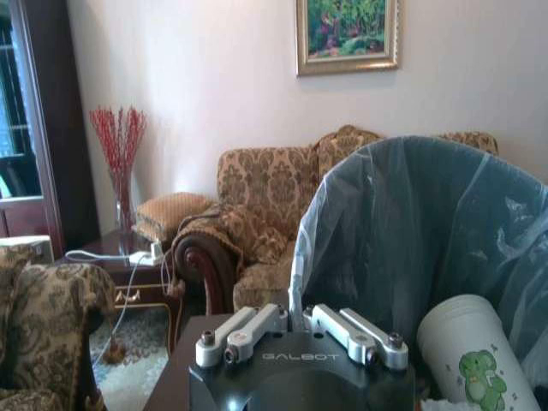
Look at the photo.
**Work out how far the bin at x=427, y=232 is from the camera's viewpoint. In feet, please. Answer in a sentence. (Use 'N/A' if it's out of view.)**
The distance between the lens and the bin at x=427, y=232 is 0.8 ft.

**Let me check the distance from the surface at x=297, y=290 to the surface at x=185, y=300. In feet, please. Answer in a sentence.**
The straight-line distance between the surface at x=297, y=290 and the surface at x=185, y=300 is 5.2 ft.

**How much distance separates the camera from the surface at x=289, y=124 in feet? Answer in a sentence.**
The depth of the surface at x=289, y=124 is 7.5 ft.

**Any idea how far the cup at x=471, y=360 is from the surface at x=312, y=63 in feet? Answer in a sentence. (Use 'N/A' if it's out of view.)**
From the cup at x=471, y=360 to the surface at x=312, y=63 it is 7.3 ft.

